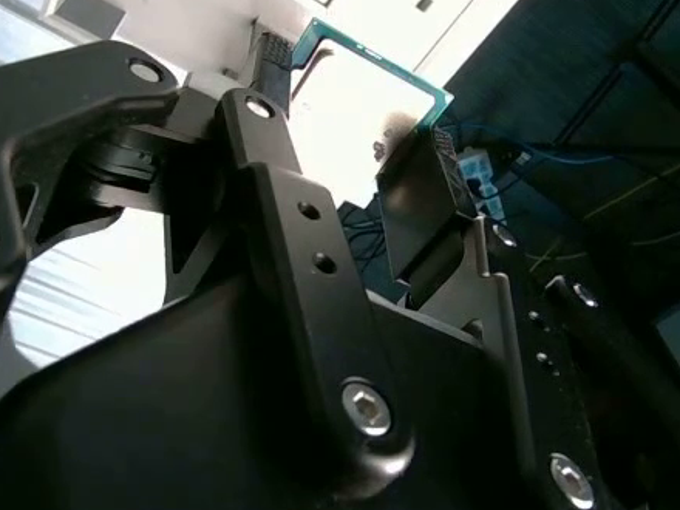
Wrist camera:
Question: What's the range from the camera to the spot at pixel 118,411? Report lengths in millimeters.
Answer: approx. 61 millimeters

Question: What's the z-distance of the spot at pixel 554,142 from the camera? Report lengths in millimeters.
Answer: approx. 1339 millimeters

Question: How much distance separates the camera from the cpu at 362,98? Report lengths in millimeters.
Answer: approx. 145 millimeters

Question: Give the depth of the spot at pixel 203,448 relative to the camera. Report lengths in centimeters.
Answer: approx. 6.3 centimeters

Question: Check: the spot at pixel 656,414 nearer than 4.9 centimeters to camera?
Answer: nope

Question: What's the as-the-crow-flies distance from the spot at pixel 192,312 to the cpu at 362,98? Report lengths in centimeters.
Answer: approx. 8.5 centimeters

